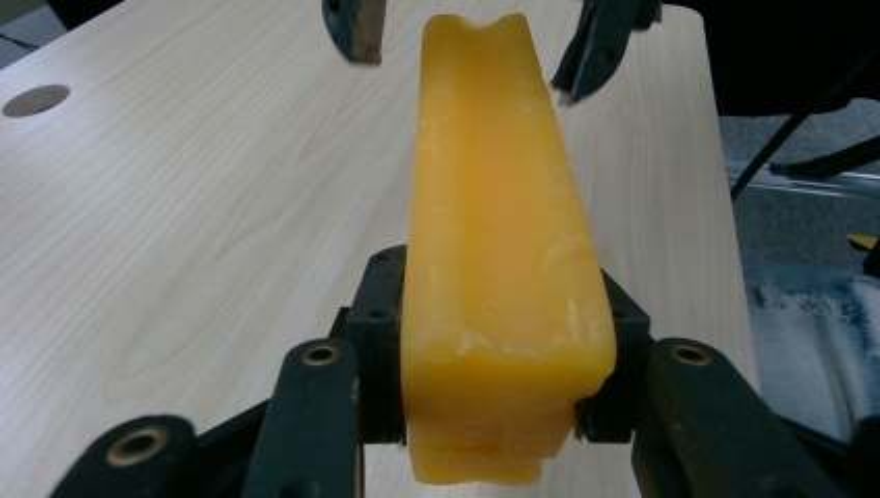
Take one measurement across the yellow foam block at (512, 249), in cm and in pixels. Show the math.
True size ≈ 2.9 cm
Opposite edges: (409, 249), (592, 249)
Size in pixels = 592 − 409 = 183 px
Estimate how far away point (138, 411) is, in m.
0.189
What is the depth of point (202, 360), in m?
0.204
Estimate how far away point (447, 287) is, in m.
0.064
